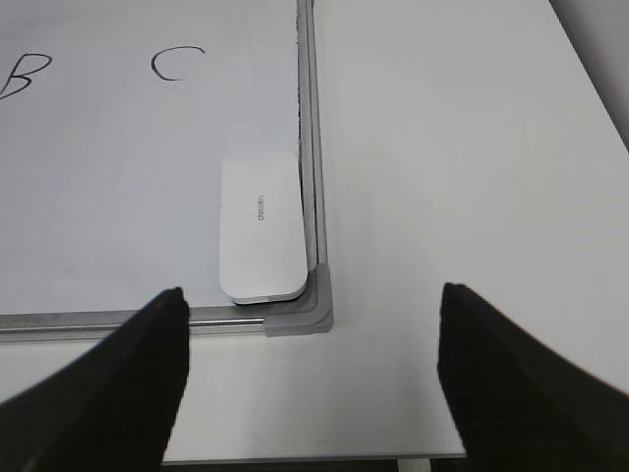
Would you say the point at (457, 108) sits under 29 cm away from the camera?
Nope.

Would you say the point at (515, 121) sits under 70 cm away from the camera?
Yep.

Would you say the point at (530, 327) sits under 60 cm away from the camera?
Yep.

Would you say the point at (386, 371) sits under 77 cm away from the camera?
Yep.

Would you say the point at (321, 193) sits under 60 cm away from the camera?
Yep.

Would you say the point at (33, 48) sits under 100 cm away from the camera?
Yep.

